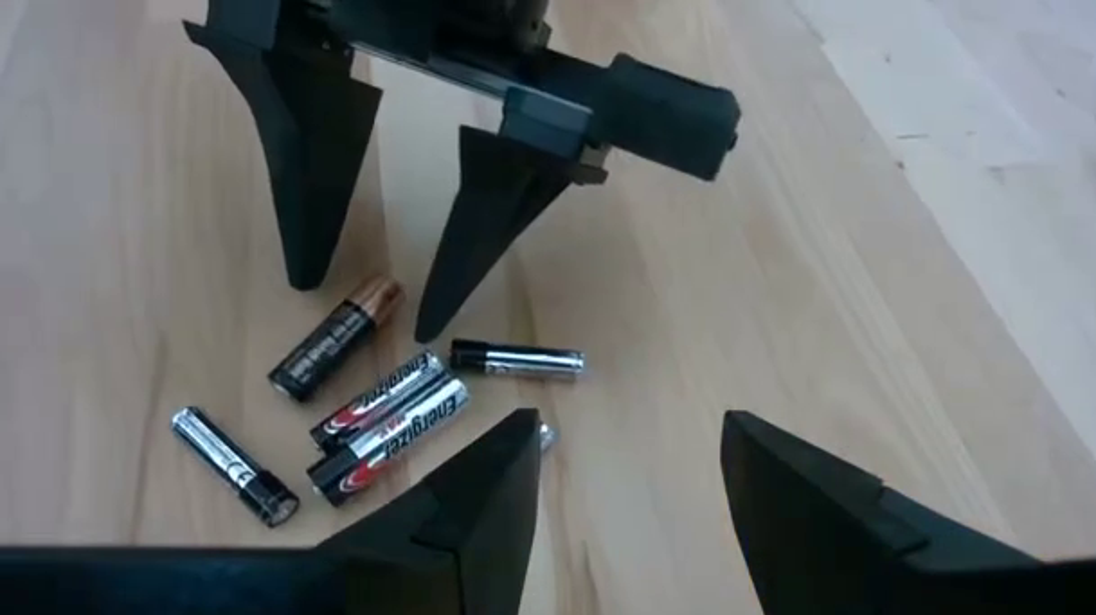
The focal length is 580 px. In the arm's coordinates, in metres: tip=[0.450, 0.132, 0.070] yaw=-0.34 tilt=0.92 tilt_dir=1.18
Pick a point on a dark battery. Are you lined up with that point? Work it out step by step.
Dark battery: pixel (342, 333)
Where the gripper would land if lowered straight down: (597, 521)
Error right in the image ≈ -0.081 m
Error up in the image ≈ 0.052 m
Image right, in the arm's axes = (cos(yaw), sin(yaw)) = (cos(-0.34), sin(-0.34)) = (0.943, -0.333)
Image up, in the arm's axes = (-sin(yaw), cos(yaw)) = (0.333, 0.943)
Move = error right × image right + error up × image up = -0.081 × (0.943, -0.333) + 0.052 × (0.333, 0.943) = (-0.059, 0.076) m
Goal = tip + move = (0.450, 0.132) + (-0.059, 0.076) = (0.391, 0.208) m
Distance to move = √((-0.059)² + 0.076²) = 0.096 m
Lined up (within 0.02 m)? 0.096 ≥ 0.02, so no
